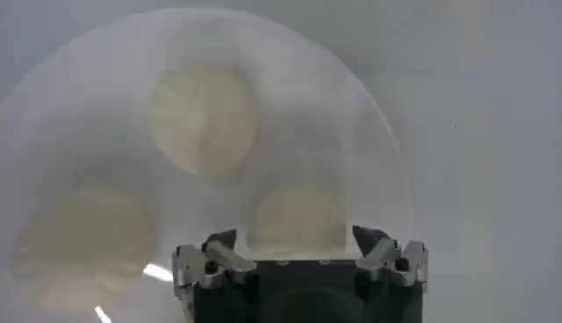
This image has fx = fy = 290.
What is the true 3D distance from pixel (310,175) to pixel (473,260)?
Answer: ~18 centimeters
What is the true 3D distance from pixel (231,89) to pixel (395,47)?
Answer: ~16 centimeters
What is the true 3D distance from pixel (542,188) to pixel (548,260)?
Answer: ~7 centimeters
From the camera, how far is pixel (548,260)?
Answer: ~29 centimeters
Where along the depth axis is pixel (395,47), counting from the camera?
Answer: ~26 centimeters
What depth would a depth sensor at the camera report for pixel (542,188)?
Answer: ~29 centimeters
